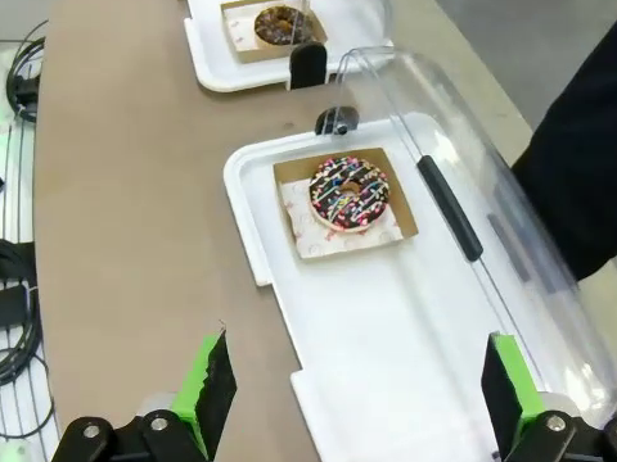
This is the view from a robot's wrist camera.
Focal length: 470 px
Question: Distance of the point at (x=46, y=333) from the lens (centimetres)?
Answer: 46.0 cm

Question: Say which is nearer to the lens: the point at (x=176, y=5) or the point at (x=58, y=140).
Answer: the point at (x=58, y=140)

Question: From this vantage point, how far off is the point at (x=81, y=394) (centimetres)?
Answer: 43.3 cm

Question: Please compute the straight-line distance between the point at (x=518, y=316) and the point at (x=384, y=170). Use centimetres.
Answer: 29.0 cm

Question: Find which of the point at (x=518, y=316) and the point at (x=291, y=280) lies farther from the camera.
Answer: the point at (x=291, y=280)

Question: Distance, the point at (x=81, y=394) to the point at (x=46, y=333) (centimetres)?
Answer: 8.3 cm

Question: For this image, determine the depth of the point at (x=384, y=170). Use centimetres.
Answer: 56.2 cm

